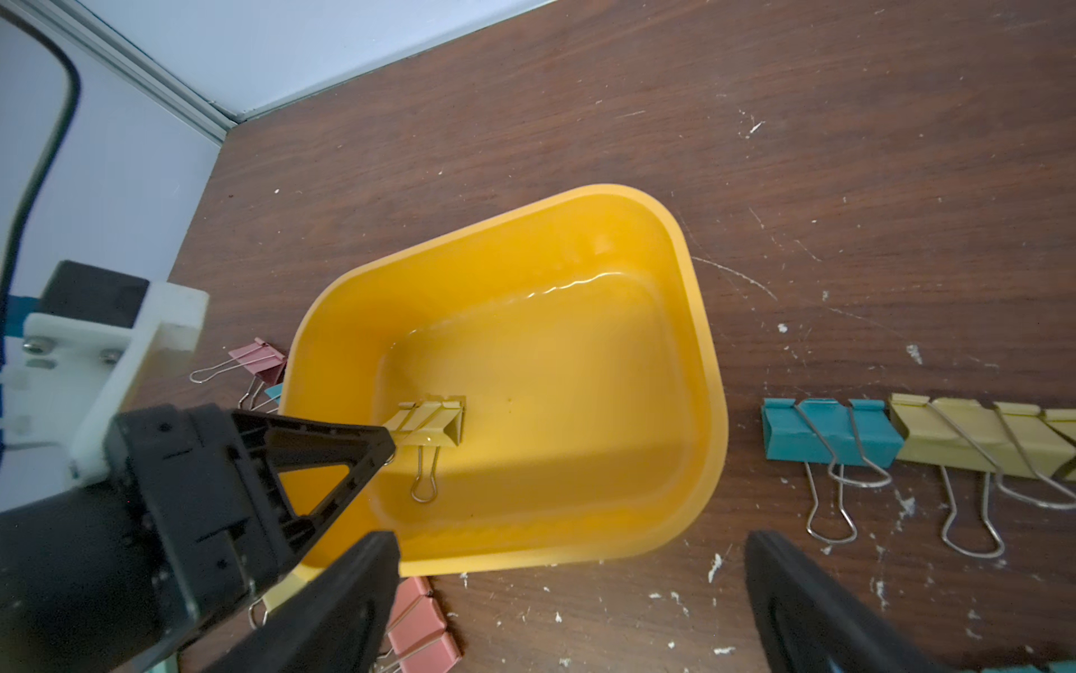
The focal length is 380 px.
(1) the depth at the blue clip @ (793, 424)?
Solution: 18.5 centimeters
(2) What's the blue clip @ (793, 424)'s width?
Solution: 2.9 centimeters
